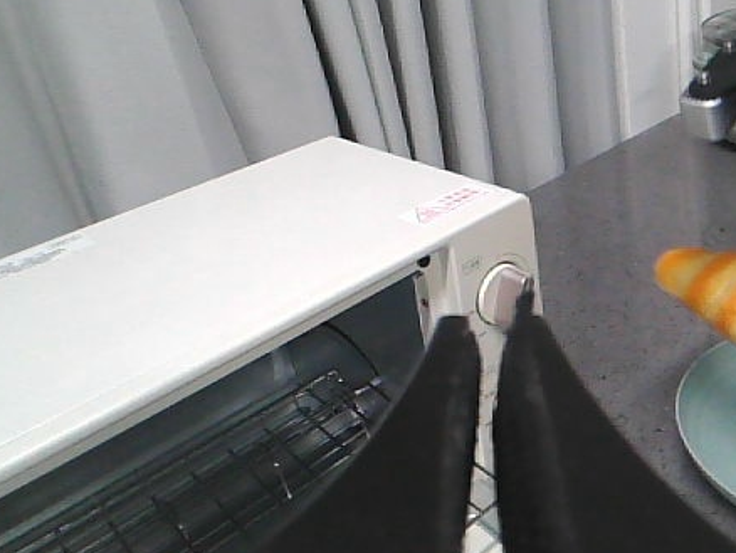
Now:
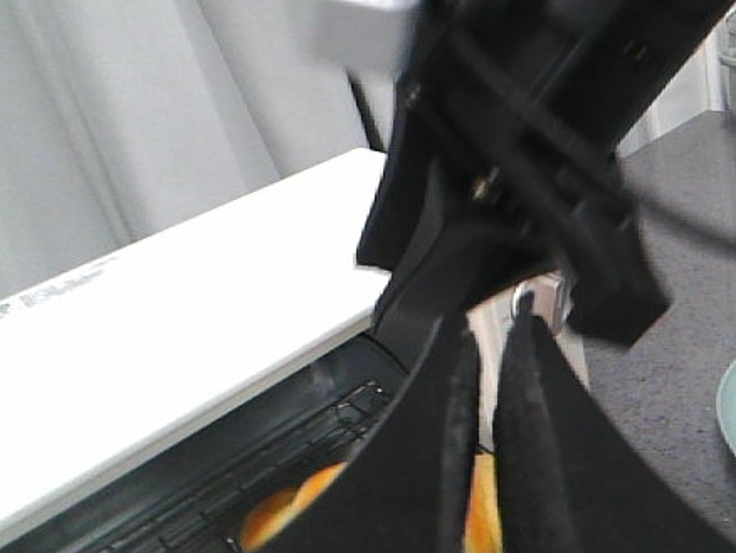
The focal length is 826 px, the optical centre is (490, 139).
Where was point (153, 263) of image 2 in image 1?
[114, 244]
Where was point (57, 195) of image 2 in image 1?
[19, 171]
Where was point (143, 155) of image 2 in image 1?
[109, 134]
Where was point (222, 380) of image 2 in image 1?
[179, 365]
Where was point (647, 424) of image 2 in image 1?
hidden
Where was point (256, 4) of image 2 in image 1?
out of view
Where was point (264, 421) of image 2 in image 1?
[222, 407]
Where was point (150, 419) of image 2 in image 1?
[104, 402]
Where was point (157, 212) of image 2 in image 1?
[120, 192]
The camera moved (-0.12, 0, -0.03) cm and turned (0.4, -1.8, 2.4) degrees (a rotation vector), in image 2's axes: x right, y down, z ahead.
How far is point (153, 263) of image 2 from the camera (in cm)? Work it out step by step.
Same point in image 1: (114, 244)
Lens distortion: small
Corrected for the turn = (114, 244) rotated by (-0.4, 1.8, -2.4) degrees = (149, 263)
Parallax in x = 149 − 153 = -4 px, too small to triangulate
Depth ≈ 47.5 cm
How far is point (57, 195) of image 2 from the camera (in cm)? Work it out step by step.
Same point in image 1: (19, 171)
Lens distortion: small
Corrected for the turn = (19, 171) rotated by (-0.4, 1.8, -2.4) degrees = (54, 195)
Parallax in x = 54 − 57 = -3 px, too small to triangulate
Depth ≈ 62.1 cm
